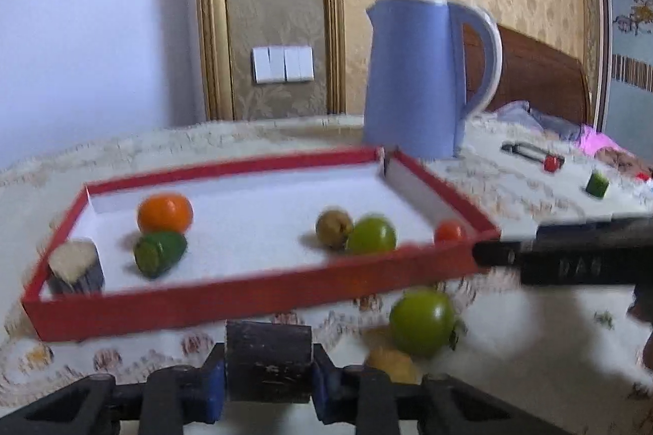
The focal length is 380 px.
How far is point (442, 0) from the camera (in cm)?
36.5
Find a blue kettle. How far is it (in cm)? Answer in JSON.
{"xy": [416, 108], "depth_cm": 43.5}
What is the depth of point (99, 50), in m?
0.741
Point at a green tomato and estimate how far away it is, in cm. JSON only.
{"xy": [421, 320], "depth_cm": 17.0}
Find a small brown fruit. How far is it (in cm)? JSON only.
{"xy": [335, 224], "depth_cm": 26.3}
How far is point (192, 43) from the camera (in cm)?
80.0
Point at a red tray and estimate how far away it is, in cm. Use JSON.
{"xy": [250, 261], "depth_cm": 26.2}
